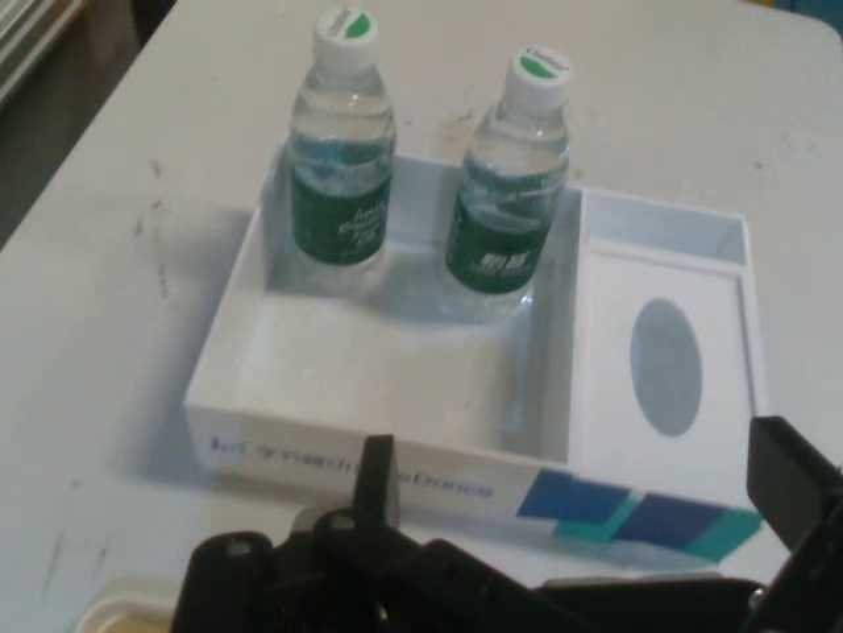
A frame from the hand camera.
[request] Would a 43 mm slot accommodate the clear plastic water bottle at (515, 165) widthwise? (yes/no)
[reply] no
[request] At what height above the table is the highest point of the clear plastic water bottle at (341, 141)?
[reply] It reaches 183 mm.
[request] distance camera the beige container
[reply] Roughly 382 mm from the viewpoint.
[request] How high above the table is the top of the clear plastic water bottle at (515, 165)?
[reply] Its top is 186 mm up.
